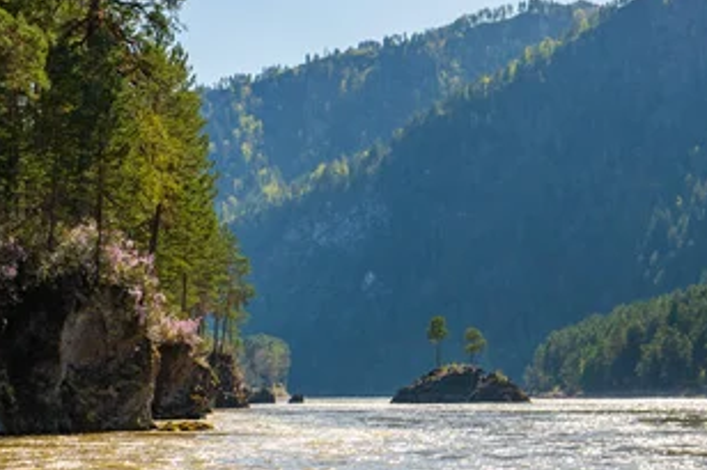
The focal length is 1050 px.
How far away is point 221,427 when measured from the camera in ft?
172

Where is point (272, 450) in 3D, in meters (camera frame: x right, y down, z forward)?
(-2.53, 6.70, 32.31)

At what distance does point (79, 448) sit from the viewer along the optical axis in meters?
30.9

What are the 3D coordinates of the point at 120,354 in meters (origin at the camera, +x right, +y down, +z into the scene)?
(-10.19, 5.25, 46.03)

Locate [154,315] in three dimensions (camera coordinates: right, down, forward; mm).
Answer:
(-9356, 3815, 49675)

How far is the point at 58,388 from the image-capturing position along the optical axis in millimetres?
42761

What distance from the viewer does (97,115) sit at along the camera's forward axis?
45.9 metres

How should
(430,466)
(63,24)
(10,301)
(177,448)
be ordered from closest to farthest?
(430,466) < (177,448) < (10,301) < (63,24)

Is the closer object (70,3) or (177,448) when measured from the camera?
(177,448)

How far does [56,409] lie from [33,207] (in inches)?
446

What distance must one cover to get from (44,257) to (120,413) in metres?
8.11

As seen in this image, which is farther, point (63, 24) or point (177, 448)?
point (63, 24)

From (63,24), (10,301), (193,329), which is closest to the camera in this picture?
(10,301)

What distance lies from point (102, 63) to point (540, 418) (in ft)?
139

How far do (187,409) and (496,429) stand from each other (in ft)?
70.7

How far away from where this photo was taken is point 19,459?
25456mm

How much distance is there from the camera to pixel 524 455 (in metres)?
30.6

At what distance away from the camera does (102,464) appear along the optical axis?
80.6 ft

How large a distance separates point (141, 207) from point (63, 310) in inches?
559

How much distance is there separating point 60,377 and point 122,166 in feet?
35.6

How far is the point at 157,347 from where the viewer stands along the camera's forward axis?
51.5 m

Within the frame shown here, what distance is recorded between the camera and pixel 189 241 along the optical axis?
7574 centimetres
